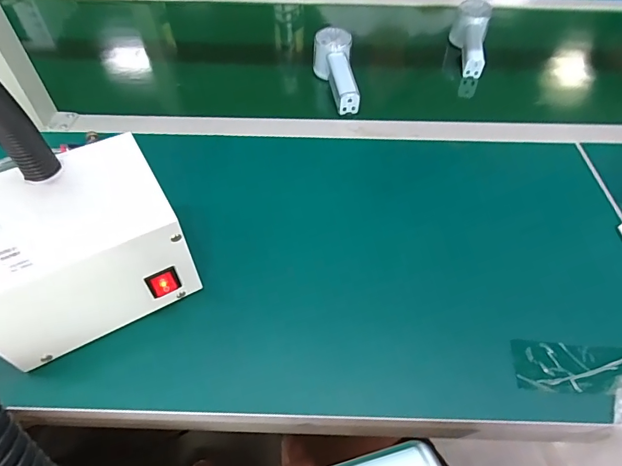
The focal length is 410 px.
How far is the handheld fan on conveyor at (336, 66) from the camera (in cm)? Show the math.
Opposite edges: (328, 26), (341, 115)
Actual span ≈ 12.9 cm
Apparent span = √((341 - 328)² + (115 - 26)²) = 90 px
Depth = focal length × actual span / apparent span = 410 × 12.9 / 90 = 58.8 cm
